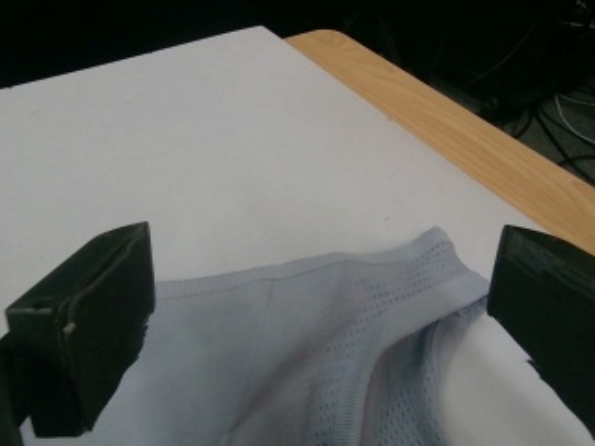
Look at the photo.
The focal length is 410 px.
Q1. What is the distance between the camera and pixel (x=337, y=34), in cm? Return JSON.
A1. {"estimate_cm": 47.5}

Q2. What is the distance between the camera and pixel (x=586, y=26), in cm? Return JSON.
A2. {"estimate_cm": 147.7}

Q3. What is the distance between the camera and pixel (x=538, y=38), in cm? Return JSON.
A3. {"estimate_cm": 123.5}

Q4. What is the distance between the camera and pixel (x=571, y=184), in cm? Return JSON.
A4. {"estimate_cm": 32.0}

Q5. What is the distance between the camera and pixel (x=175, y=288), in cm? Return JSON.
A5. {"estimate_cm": 16.7}

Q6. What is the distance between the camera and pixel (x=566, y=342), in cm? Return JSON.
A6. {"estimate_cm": 7.4}

